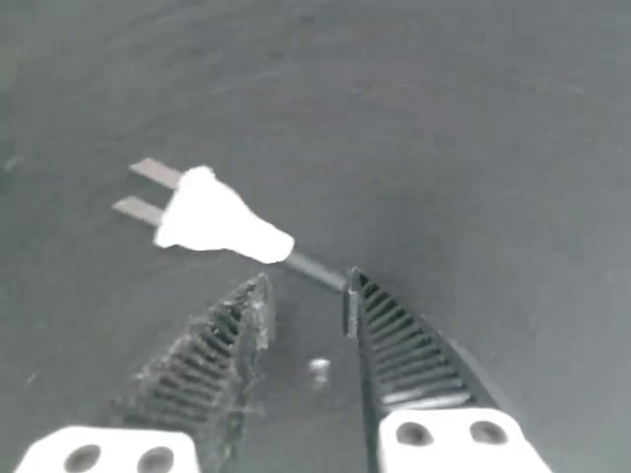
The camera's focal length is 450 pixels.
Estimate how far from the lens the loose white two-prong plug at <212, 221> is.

The scene depth at the loose white two-prong plug at <212, 221> is 0.150m.

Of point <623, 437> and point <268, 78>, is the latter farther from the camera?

No.

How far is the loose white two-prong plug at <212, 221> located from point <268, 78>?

From the loose white two-prong plug at <212, 221> to point <268, 78> it is 0.050m.

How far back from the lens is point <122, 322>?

Point <122, 322> lies at roughly 0.150m from the camera.

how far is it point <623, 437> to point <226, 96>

The 3D distance between point <623, 437> and point <226, 96> comes to 0.330m.

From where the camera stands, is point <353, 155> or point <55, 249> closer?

Checking point <353, 155> against point <55, 249>, the one with less depth is point <55, 249>.

